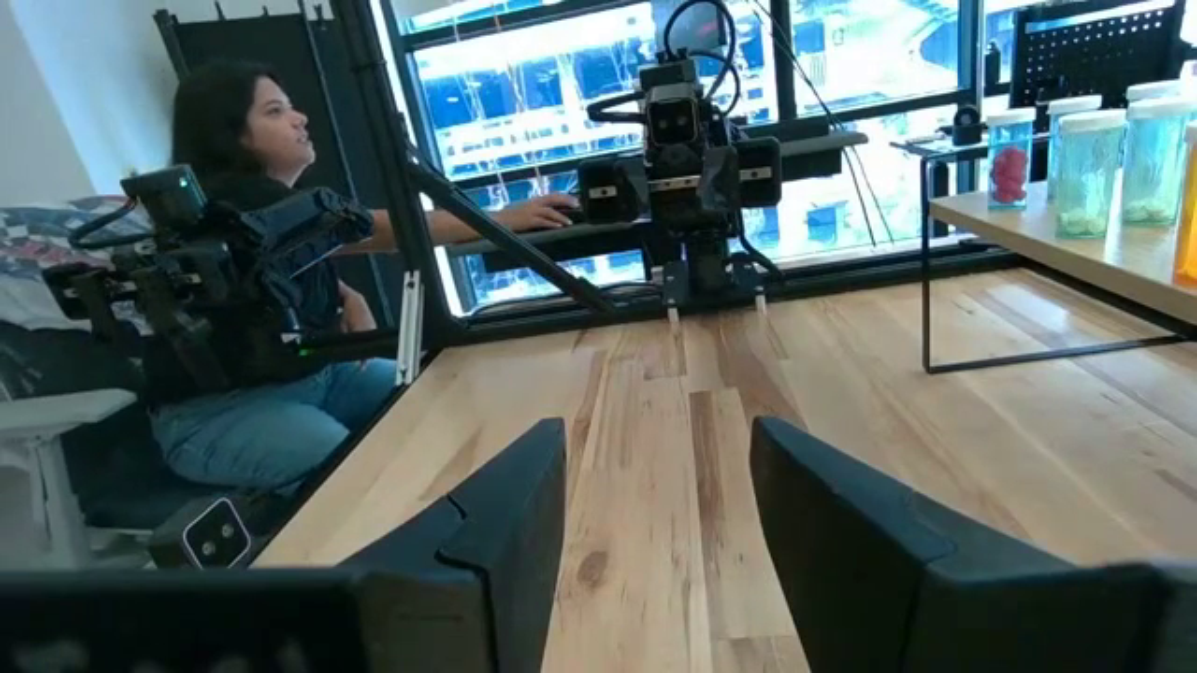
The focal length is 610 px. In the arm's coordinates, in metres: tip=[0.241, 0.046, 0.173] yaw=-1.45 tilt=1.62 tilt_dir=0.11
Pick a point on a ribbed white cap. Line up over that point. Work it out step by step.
Ribbed white cap: pixel (1156, 109)
Where the gripper would land: below the image
Gap right in the image ≈ 0.267 m
Gap up in the image ≈ 0.219 m
Image right, in the arm's axes = (cos(yaw), sin(yaw)) = (cos(-1.45), sin(-1.45)) = (0.121, -0.993)
Image up, in the arm's axes = (-sin(yaw), cos(yaw)) = (0.993, 0.121)
Move = gap right × image right + gap up × image up = 0.267 × (0.121, -0.993) + 0.219 × (0.993, 0.121) = (0.250, -0.239) m
Goal = tip + move = (0.241, 0.046) + (0.250, -0.239) = (0.491, -0.193) m
Distance to move = √(0.250² + (-0.239)²) = 0.346 m
Lined up to begin with (within 0.02 m)? 0.346 ≥ 0.02, so no
